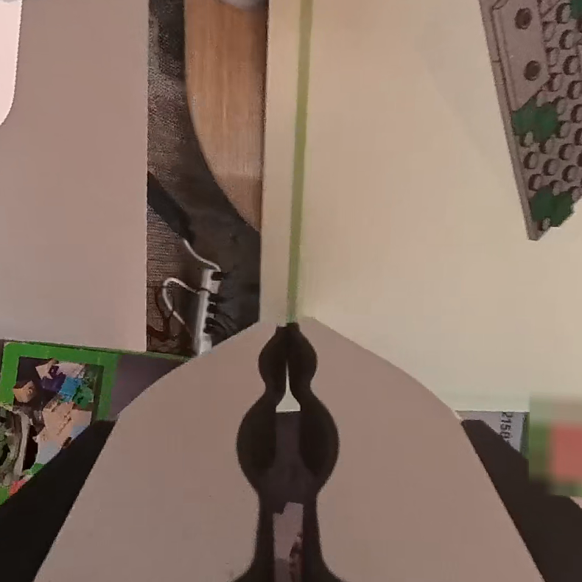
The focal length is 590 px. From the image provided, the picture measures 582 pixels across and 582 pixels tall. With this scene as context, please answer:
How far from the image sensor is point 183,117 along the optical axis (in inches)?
64.62

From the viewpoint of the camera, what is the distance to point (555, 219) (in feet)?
0.461

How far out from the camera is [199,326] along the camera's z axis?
5.118 feet

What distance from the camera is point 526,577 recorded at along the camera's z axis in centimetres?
6.7

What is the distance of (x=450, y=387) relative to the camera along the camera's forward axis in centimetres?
15.1

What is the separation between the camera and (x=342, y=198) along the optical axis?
13.9 centimetres

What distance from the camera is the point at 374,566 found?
6.8cm
